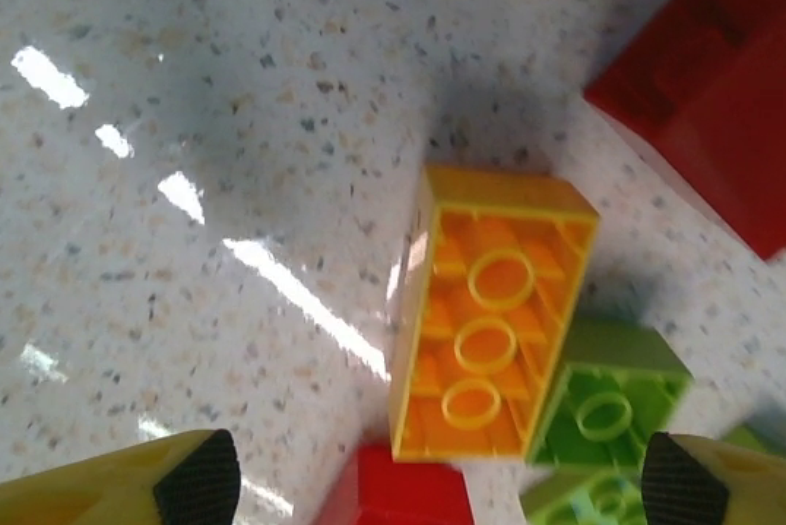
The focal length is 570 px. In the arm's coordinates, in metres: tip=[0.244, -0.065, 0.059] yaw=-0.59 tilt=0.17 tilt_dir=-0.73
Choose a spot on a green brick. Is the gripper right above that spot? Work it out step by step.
Green brick: at (608, 402)
Spot straight below the gripper: (415, 345)
Error right in the image ≈ 0.045 m
Error up in the image ≈ -0.020 m
Image right, in the arm's axes = (cos(yaw), sin(yaw)) = (cos(-0.59), sin(-0.59)) = (0.831, -0.556)
Image up, in the arm's axes = (-sin(yaw), cos(yaw)) = (0.556, 0.831)
Move = error right * image right + error up * image up = 0.045 * (0.831, -0.556) + (-0.020) * (0.556, 0.831) = (0.026, -0.042) m
Target = tip + move = (0.244, -0.065) + (0.026, -0.042) = (0.270, -0.107) m
Distance to move = sqrt(0.026^2 + (-0.042)^2) = 0.049 m
Lined up (within 0.02 m)? 0.049 >= 0.02, so no
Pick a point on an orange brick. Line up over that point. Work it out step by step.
Orange brick: at (491, 335)
Spot straight below the gripper: (415, 345)
Error right in the image ≈ 0.016 m
Error up in the image ≈ 0.002 m
Image right, in the arm's axes = (cos(yaw), sin(yaw)) = (cos(-0.59), sin(-0.59)) = (0.831, -0.556)
Image up, in the arm's axes = (-sin(yaw), cos(yaw)) = (0.556, 0.831)
Move = error right * image right + error up * image up = 0.016 * (0.831, -0.556) + 0.002 * (0.556, 0.831) = (0.014, -0.007) m
Target = tip + move = (0.244, -0.065) + (0.014, -0.007) = (0.258, -0.072) m
Distance to move = sqrt(0.014^2 + (-0.007)^2) = 0.016 m
Lined up already (within 0.02 m)? 0.016 < 0.02, so yes
